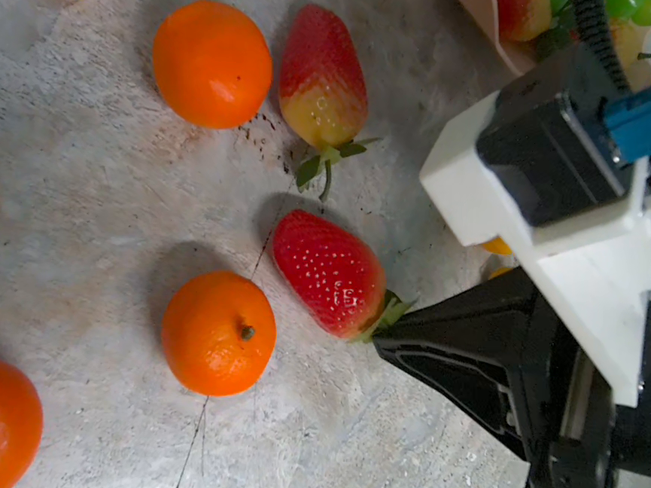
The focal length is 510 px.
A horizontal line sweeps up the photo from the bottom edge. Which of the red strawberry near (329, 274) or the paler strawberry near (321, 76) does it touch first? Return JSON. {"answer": "the red strawberry"}
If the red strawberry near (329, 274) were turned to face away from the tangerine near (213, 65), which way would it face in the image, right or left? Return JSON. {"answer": "right"}
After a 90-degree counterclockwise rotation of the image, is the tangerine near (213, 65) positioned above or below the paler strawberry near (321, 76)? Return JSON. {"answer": "below"}
